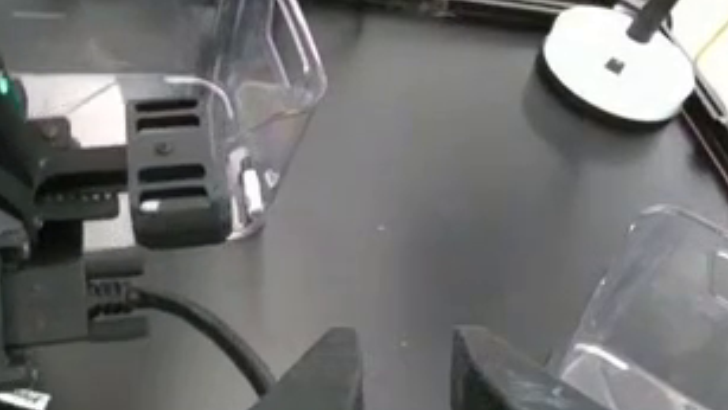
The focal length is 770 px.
What's the depth to the spot at column 347, row 167?
(A) 97 cm
(B) 52 cm
(C) 179 cm
Answer:
B
Please tell me the depth of the spot at column 636, row 316 as seen from the camera.
(A) 44 cm
(B) 195 cm
(C) 412 cm
(D) 93 cm
Answer:
A
Could you work out the distance between the spot at column 390, row 129 and the spot at column 186, row 157?
(A) 8 cm
(B) 31 cm
(C) 20 cm
(D) 12 cm
Answer:
B
How much more remote from the camera is the spot at column 703, row 148 than the spot at column 390, row 129?
(A) 3 cm
(B) 9 cm
(C) 4 cm
(D) 6 cm
Answer:
B
Tell me the distance from the viewpoint to the spot at column 81, row 368.
(A) 389 cm
(B) 37 cm
(C) 81 cm
(D) 177 cm
Answer:
B
